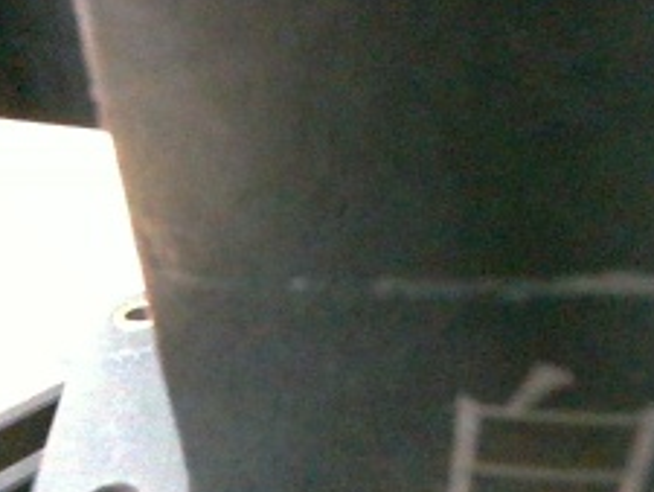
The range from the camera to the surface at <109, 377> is 8.1 cm.
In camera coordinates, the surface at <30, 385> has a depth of 30.8 cm.
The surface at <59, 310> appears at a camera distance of 35.2 cm.
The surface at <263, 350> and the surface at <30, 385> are 29.2 cm apart.
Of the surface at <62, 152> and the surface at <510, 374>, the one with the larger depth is the surface at <62, 152>.
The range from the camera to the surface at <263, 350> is 5.4 cm.
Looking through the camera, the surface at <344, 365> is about 5.2 cm away.
